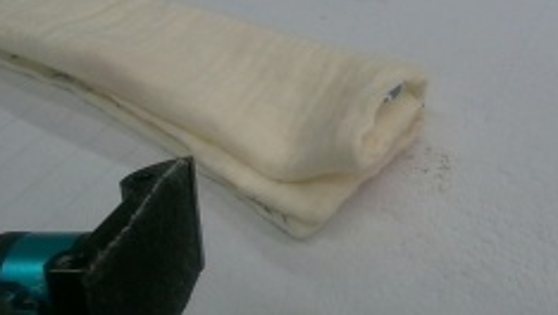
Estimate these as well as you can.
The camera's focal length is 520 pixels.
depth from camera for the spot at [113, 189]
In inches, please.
About 7.8 inches.
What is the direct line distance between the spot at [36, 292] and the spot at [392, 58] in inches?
About 7.8 inches apart.
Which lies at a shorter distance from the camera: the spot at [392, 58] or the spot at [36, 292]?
Pretty sure it's the spot at [36, 292].
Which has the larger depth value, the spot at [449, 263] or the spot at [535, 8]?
The spot at [535, 8] is farther.
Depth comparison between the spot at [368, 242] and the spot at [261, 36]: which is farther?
The spot at [261, 36] is the farther one.
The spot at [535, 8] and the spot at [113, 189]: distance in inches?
About 8.8 inches apart.
